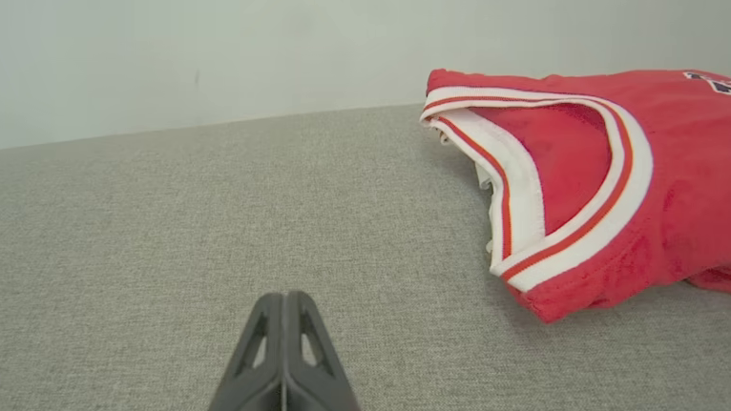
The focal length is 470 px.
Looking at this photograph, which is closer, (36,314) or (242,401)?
(242,401)

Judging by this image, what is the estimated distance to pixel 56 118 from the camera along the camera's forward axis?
1.962ft

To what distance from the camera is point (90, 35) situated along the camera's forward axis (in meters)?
0.562

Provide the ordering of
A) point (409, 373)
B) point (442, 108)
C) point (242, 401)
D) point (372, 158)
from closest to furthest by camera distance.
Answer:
point (242, 401) → point (409, 373) → point (442, 108) → point (372, 158)

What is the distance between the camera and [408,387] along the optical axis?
0.178 meters

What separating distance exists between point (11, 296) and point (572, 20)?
635mm

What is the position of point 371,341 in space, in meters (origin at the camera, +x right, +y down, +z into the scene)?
(0.003, 0.058, 0.197)

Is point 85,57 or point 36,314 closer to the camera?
point 36,314

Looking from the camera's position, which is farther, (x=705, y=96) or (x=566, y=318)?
(x=705, y=96)

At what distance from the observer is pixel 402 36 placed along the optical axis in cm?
60.7

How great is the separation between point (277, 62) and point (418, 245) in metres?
0.425

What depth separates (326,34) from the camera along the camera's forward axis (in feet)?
1.953

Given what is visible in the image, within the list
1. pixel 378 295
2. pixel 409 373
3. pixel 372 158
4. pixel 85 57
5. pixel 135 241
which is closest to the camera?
pixel 409 373

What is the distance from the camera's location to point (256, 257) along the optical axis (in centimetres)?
24.3

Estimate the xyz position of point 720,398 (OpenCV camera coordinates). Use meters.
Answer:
(0.131, 0.071, 0.177)

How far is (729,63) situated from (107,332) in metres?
0.770

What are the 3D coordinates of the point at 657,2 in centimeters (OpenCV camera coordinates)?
(33.0, -22.7, 62.2)

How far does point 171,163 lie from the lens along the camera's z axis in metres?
0.354

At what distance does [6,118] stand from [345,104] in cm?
44.9

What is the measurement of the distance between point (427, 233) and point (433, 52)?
410 mm

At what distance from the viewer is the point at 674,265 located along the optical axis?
0.192 m

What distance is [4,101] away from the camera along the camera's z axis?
579 mm

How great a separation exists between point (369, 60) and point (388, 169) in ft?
1.064
